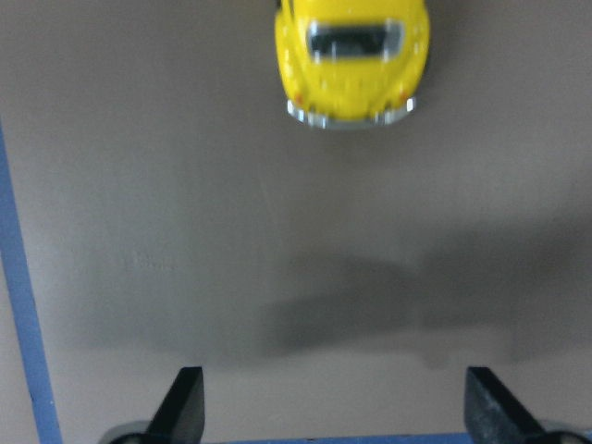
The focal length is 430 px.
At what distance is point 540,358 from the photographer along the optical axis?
17.2 cm

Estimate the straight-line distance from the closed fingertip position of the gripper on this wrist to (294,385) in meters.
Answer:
0.024

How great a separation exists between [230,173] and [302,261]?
0.144 feet

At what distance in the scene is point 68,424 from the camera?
183 millimetres

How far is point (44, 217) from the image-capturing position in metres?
0.167

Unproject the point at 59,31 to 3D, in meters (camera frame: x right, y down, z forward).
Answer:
(-0.088, -0.069, 0.156)

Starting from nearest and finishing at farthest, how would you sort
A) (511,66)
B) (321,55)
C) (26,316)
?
(321,55) → (511,66) → (26,316)

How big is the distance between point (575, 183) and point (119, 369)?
19.5cm

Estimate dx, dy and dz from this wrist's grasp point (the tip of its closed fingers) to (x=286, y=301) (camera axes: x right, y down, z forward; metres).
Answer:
(-0.017, -0.027, 0.011)

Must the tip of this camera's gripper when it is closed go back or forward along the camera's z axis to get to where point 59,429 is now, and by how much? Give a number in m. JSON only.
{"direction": "forward", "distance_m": 0.022}

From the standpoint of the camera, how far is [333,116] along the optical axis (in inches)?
5.23

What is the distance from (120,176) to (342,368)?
0.382 ft

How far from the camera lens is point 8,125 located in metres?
0.162

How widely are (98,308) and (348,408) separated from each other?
11.1cm

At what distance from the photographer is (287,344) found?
17.4 centimetres

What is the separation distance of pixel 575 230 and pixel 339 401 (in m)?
0.115

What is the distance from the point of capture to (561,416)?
0.577 feet

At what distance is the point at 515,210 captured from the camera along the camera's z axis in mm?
162

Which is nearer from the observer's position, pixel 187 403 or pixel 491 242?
pixel 187 403

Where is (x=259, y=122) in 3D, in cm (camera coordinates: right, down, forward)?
(-1.5, -3.7, 15.9)

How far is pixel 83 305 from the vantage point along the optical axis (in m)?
0.174

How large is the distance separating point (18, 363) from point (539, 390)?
0.217 metres

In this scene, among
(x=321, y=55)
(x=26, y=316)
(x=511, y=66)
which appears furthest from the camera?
(x=26, y=316)

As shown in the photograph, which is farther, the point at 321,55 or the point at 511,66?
the point at 511,66

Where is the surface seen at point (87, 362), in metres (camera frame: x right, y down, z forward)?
(-0.089, 0.059, 0.179)

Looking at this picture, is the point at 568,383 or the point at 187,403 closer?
the point at 187,403

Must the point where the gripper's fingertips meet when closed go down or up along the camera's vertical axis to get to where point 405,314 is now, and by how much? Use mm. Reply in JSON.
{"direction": "up", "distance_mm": 22}
